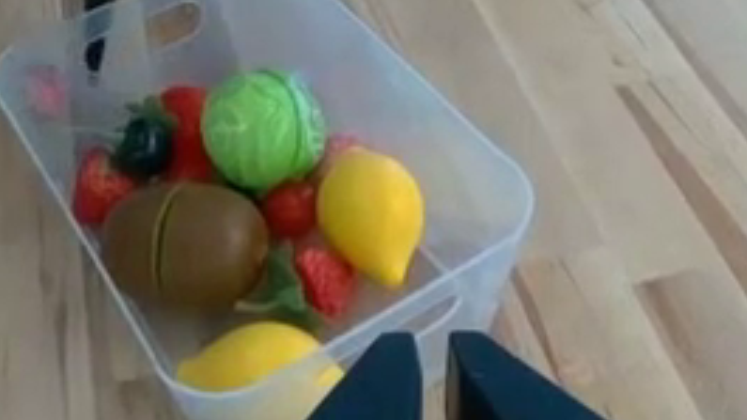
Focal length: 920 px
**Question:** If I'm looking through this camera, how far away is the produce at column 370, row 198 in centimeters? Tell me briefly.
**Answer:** Estimated at 32.9 centimetres.

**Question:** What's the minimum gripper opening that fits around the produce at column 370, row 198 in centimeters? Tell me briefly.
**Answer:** About 3.9 centimetres across.

